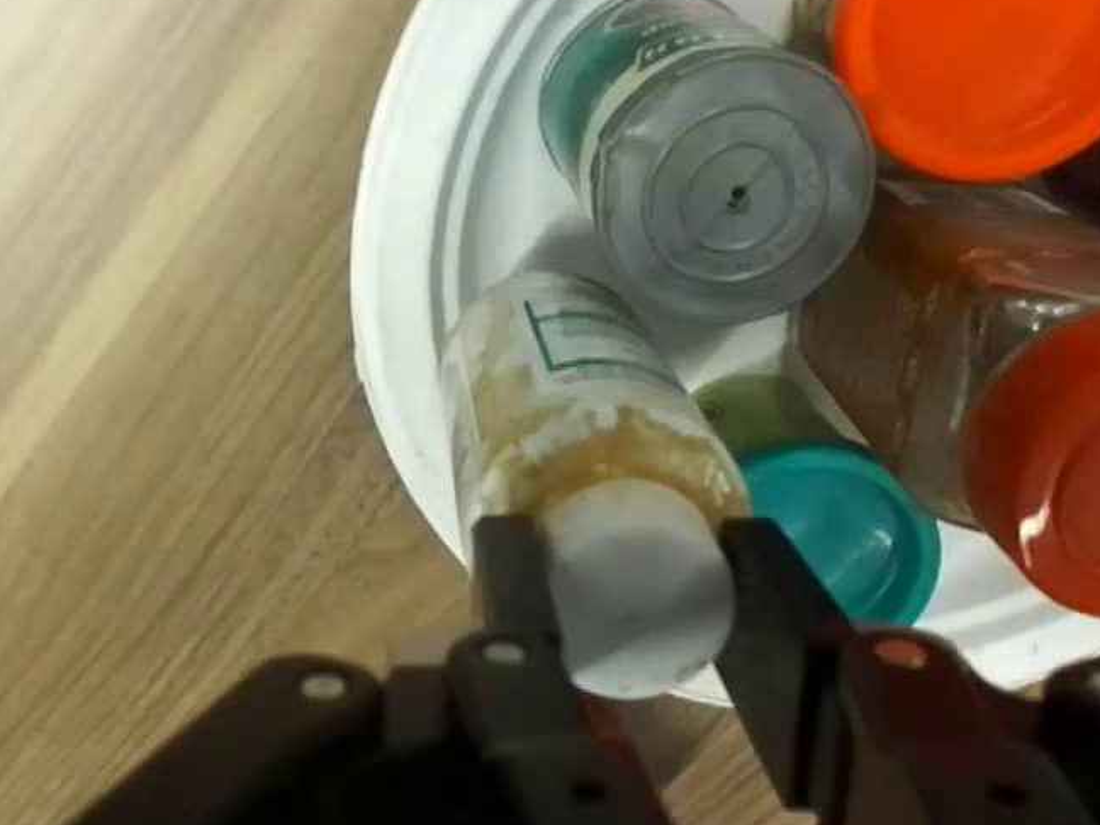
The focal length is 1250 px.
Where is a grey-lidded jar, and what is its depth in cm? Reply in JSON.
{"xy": [707, 131], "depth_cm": 19.0}
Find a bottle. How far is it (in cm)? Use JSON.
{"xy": [1046, 377], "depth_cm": 17.1}
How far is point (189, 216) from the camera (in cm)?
26.7
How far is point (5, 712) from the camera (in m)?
0.323
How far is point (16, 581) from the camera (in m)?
0.306
